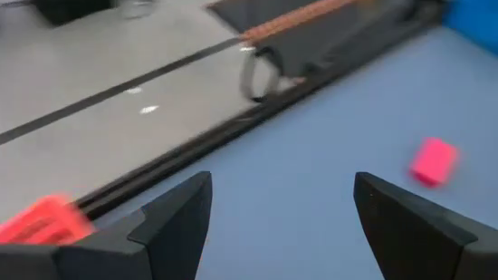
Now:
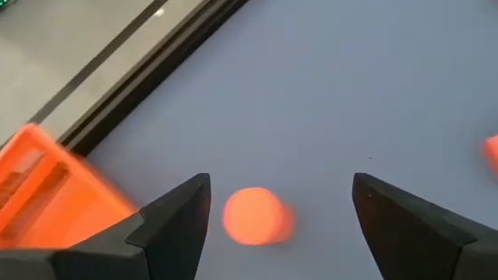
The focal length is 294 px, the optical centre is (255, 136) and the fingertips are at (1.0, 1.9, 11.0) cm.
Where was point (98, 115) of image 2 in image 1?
[104, 197]
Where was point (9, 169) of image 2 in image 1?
[26, 224]
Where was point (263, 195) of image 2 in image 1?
out of view
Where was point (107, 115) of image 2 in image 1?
[115, 197]
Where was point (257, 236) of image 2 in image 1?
out of view
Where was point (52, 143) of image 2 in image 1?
[64, 209]
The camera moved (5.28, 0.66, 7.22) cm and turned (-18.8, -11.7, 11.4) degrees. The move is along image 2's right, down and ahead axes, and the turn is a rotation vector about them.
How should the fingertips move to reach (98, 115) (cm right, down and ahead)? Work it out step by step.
Same point in image 1: (104, 197)
Lens distortion: small
With the camera's turn undone = (104, 197) rotated by (18.8, 11.7, -11.4) degrees = (180, 119)
Shift in x = 180 - 98 = 82 px
Pixels from centre = 180 - 255 = -75 px
Depth = (focal length · move right - pixels from centre · move ahead) / shift = (294 · 5.28 - (-75) · 7.22) / 82 = (1552.32 - (-541.5)) / 82 = 2093.82 / 82 = 25.5 cm
Right of the camera ≈ -13.8 cm
Down from the camera ≈ -1.8 cm
From the fingertips = (right, down, depth) - fingertips = (-13.8, -1.8, 25.5) - (1.0, 1.9, 11.0) = (-14.8, -3.7, 14.5) cm
If I closed now, would that point be between the fingertips? no
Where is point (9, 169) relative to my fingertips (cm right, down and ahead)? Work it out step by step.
Same point in image 1: (26, 224)
Lens distortion: small
With the camera's turn undone = (26, 224) rotated by (18.8, 11.7, -11.4) degrees = (128, 152)
Shift in x = 128 - 9 = 119 px
Pixels from centre = 128 - 255 = -127 px
Depth = (focal length · move right - pixels from centre · move ahead) / shift = (294 · 5.28 - (-127) · 7.22) / 119 = (1552.32 - (-916.94)) / 119 = 2469.26 / 119 = 20.8 cm
Right of the camera ≈ -17.7 cm
Down from the camera ≈ 2.4 cm
From the fingertips = (right, down, depth) - fingertips = (-17.7, 2.4, 20.8) - (1.0, 1.9, 11.0) = (-18.7, 0.5, 9.8) cm
If I closed now, would that point be between the fingertips? no
